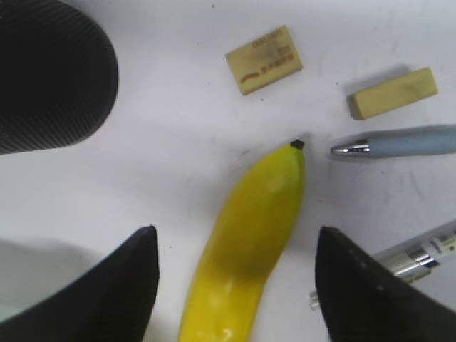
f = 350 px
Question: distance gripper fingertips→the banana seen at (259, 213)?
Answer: Around 0.044 m

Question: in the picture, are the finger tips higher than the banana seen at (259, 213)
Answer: No

